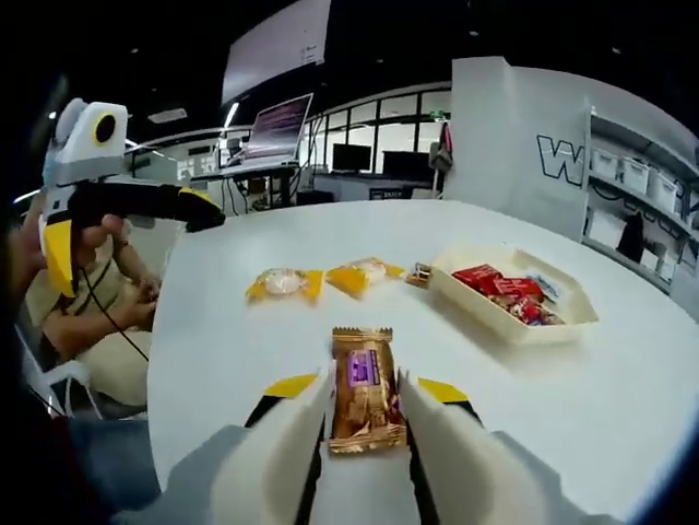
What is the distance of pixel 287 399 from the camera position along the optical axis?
3.00 inches

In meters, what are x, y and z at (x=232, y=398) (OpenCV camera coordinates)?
(-0.079, 0.075, 0.109)

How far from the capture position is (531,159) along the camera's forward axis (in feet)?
5.818

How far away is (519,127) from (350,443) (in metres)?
2.899

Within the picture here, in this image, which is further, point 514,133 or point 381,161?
point 381,161

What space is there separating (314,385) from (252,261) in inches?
9.28

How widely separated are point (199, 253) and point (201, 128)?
19.180 ft

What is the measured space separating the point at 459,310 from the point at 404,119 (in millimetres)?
4241

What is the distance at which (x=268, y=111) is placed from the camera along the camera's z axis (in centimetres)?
68.9

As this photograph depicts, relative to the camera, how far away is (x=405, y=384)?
10.1 centimetres

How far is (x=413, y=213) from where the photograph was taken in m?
0.626

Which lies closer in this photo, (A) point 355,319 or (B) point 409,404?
(B) point 409,404

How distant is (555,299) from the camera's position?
0.673 ft

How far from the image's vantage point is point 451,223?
56.1 cm

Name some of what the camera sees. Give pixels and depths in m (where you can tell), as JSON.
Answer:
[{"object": "white desk", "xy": [612, 394]}, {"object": "gold snack packet", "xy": [363, 389], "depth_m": 0.118}, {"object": "shallow beige tray", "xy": [477, 305], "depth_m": 0.177}]

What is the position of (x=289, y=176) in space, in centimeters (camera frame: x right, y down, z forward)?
(-27.3, -36.5, 77.6)

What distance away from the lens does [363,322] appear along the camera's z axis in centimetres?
19.0

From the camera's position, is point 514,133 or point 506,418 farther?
point 514,133
